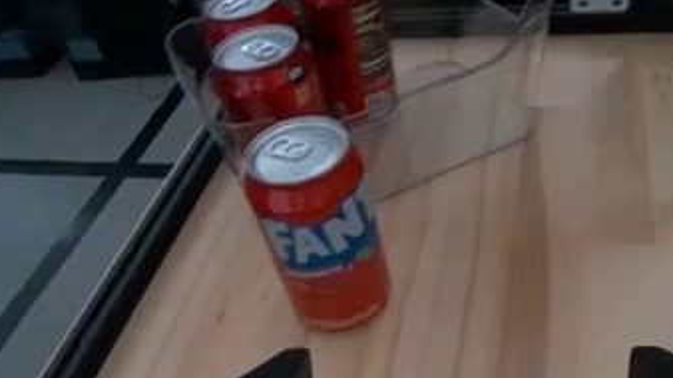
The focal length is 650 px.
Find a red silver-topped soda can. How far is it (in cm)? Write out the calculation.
Position in the image: (265, 74)
Edge pixels: (213, 81), (312, 67)
Size in the image = √((312 − 213)² + (81 − 67)²) = 100 px
Real size ≈ 6.1 cm
Depth = focal length × real size / size in the image = 650 × 6.1 / 100 = 39.6 cm
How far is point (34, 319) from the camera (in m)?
1.679
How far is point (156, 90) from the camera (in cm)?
240.6
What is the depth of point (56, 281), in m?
1.766
